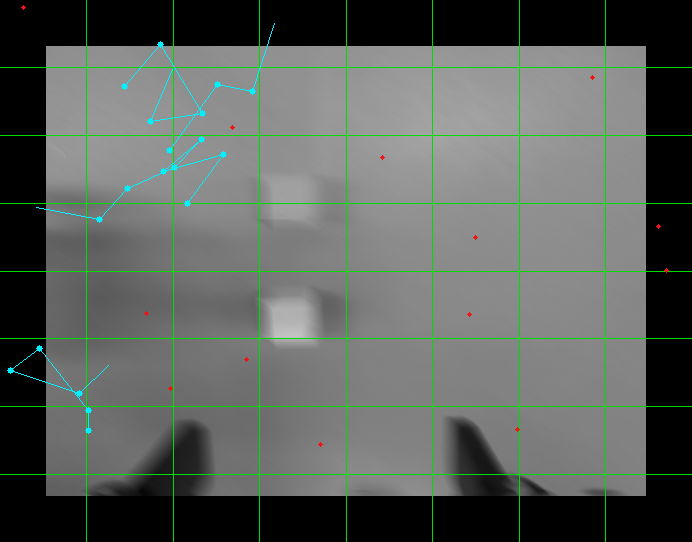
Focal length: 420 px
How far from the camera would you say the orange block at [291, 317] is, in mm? 577
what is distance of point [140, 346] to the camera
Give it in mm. 670
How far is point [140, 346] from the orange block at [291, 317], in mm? 276
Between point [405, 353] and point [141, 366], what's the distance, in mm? 426
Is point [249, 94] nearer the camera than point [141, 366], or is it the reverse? point [249, 94]
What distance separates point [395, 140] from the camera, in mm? 567
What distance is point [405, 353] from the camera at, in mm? 640
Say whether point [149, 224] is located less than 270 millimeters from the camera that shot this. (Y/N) N.
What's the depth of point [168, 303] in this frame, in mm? 649
